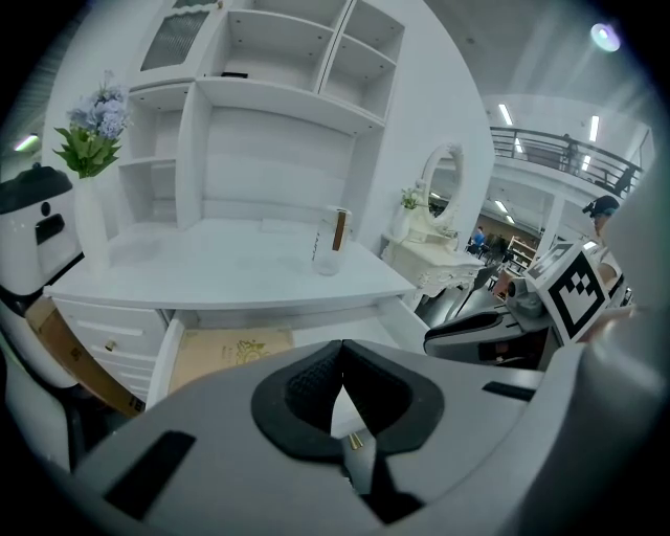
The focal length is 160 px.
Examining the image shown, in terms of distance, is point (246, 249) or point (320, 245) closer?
point (320, 245)

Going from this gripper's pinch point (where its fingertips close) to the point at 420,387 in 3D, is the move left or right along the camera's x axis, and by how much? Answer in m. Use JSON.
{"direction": "right", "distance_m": 0.024}

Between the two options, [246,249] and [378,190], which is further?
[378,190]

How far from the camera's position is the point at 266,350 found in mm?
253

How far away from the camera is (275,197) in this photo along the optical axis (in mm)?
701

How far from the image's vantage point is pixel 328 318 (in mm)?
433

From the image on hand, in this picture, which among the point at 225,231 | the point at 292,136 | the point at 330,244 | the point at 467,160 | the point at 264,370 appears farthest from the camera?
the point at 467,160

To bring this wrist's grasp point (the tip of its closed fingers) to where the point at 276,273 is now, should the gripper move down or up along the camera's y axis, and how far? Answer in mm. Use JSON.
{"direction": "up", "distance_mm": 35}

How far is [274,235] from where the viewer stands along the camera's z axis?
565 millimetres

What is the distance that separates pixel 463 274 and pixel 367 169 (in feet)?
3.391

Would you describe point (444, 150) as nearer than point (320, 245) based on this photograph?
No

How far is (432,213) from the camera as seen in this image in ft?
4.256

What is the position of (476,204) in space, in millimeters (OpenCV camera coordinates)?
(1694, -750, 1496)

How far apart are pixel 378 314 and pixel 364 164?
0.643 m

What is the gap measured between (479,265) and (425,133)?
115.1 centimetres

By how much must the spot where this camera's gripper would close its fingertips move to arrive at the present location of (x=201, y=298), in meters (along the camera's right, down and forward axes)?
(-0.238, 0.003, 0.104)

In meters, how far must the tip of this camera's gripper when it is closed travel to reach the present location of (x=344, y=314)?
0.369

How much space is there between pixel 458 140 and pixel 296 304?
1771 millimetres

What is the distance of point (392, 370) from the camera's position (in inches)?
2.47

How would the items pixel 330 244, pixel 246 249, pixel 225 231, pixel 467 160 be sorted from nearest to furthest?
pixel 330 244
pixel 246 249
pixel 225 231
pixel 467 160

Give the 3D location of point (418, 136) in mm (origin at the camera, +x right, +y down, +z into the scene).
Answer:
(549, -892, 839)

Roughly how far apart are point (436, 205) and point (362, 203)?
3.450 feet

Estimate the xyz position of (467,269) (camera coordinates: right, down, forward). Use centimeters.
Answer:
(99.0, 3.0, 101.7)

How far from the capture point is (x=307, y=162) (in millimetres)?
680

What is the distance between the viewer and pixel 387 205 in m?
1.027

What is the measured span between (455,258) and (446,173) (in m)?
0.808

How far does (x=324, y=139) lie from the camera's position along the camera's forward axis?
0.652 m
